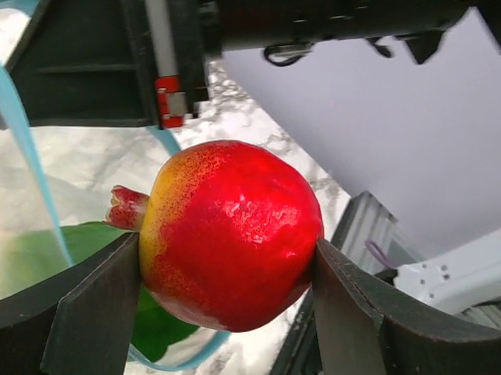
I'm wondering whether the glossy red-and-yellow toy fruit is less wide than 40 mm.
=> no
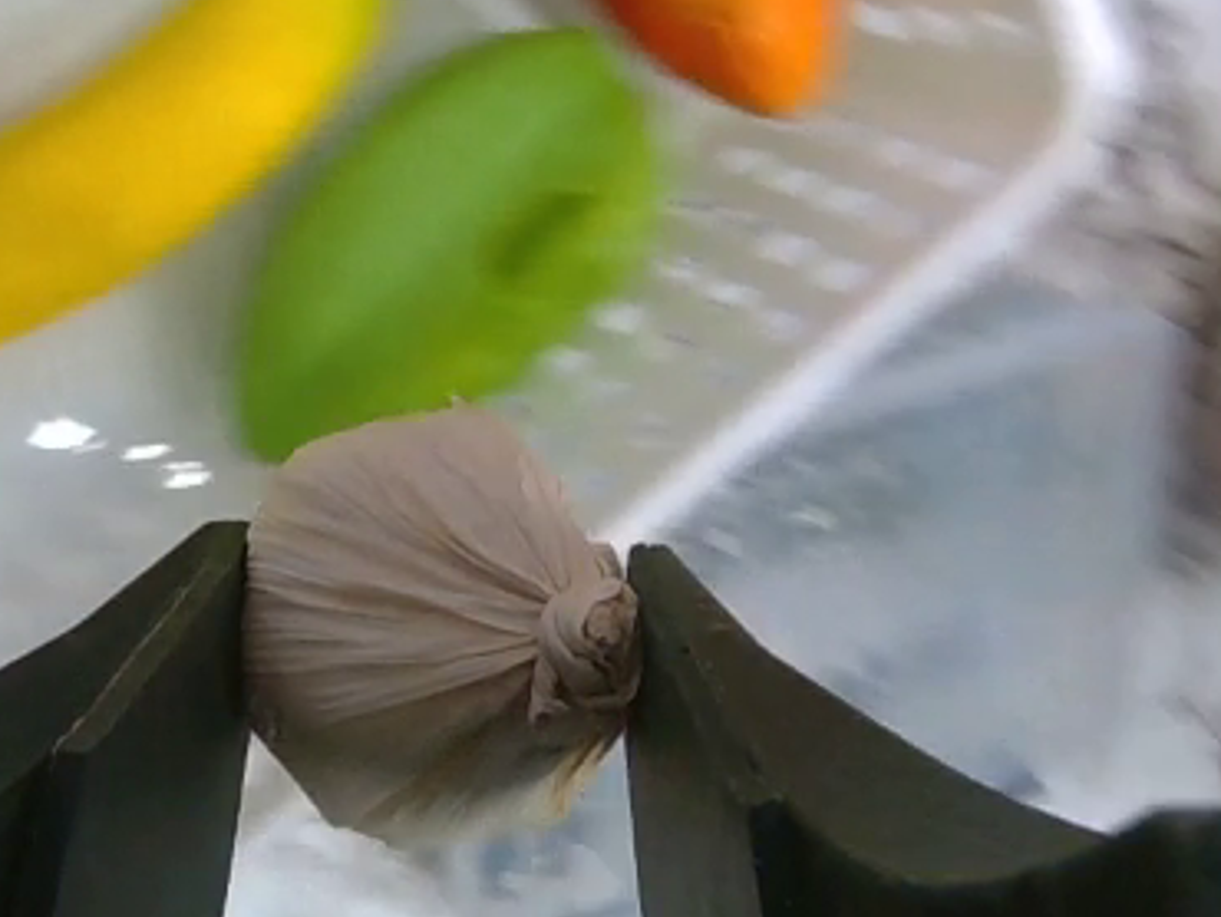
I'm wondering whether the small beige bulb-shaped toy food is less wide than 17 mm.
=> no
